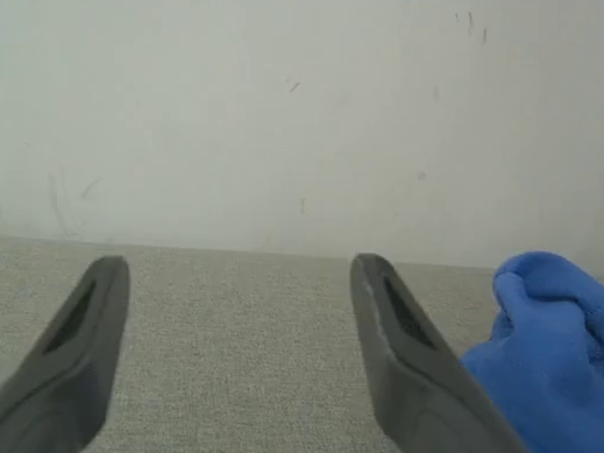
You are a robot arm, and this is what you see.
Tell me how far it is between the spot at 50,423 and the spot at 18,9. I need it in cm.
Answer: 53.1 cm
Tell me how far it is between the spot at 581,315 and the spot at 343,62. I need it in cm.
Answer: 37.3 cm
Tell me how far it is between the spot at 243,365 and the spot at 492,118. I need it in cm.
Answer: 40.7 cm
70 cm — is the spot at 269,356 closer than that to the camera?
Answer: yes
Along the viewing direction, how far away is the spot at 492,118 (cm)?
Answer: Roughly 61.3 cm.
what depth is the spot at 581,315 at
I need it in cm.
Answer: Roughly 25.8 cm from the viewpoint.
